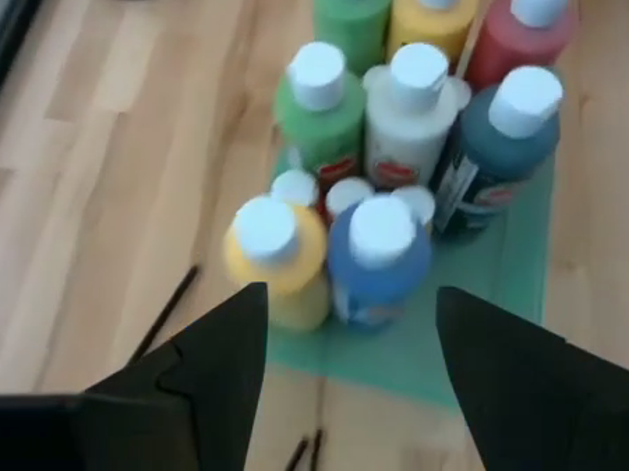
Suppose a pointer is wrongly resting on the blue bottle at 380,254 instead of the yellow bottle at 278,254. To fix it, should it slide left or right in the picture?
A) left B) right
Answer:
A) left
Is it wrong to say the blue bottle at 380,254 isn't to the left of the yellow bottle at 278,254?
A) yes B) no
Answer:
B) no
